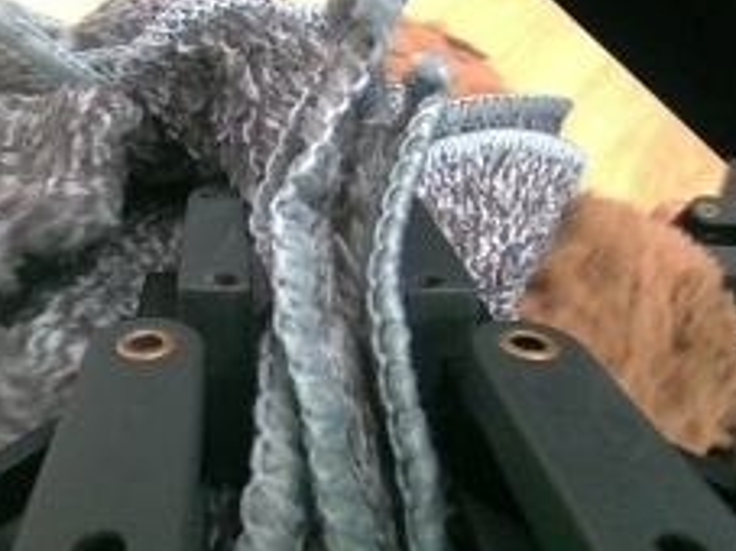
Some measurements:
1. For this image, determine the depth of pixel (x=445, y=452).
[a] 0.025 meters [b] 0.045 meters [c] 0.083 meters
[c] 0.083 meters
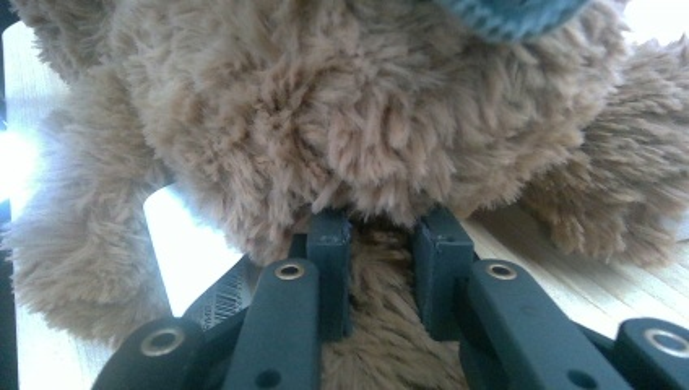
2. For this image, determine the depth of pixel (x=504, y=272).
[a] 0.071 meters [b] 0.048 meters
[a] 0.071 meters
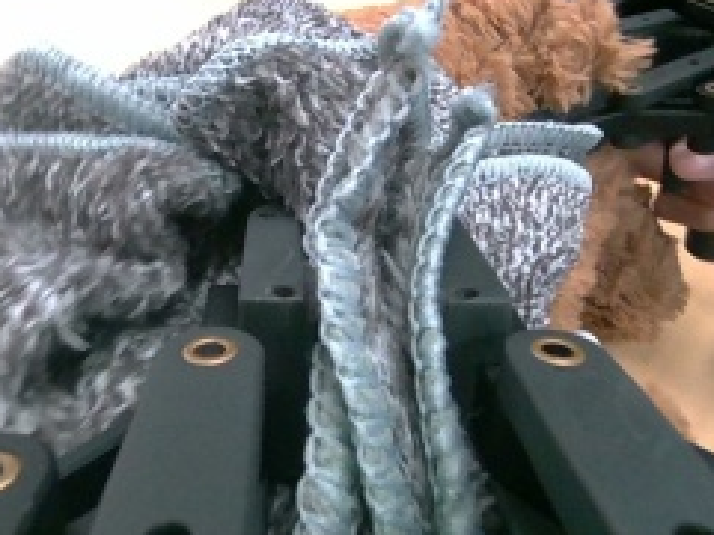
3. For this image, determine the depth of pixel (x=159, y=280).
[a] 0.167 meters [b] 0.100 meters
[b] 0.100 meters
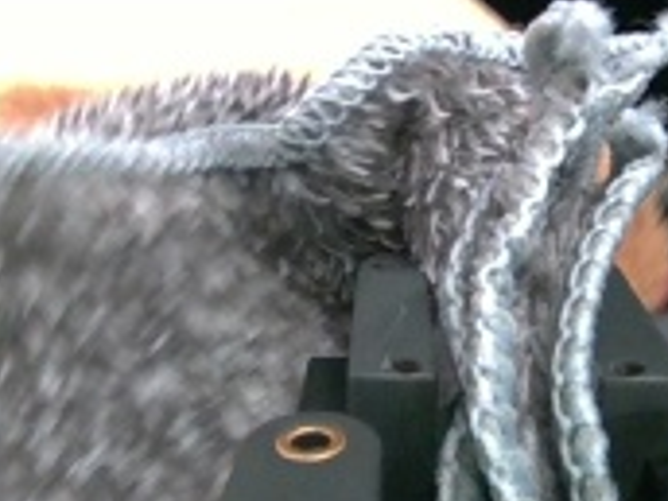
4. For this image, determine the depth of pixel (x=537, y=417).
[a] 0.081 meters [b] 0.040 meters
[a] 0.081 meters
